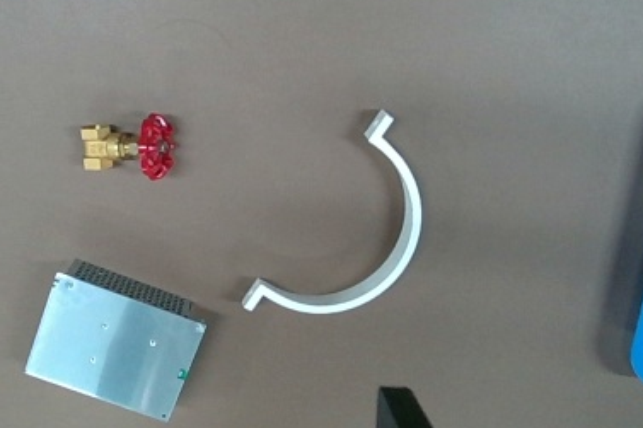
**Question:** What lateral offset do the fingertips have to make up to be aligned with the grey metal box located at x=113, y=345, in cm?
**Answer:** Maybe 8.2 centimeters to the left.

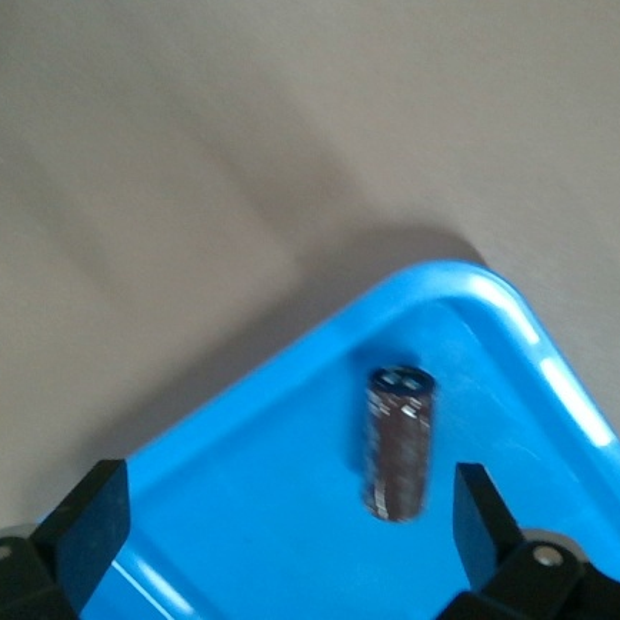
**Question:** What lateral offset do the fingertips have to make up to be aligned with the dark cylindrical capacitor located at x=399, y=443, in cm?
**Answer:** Maybe 4.0 centimeters to the right.

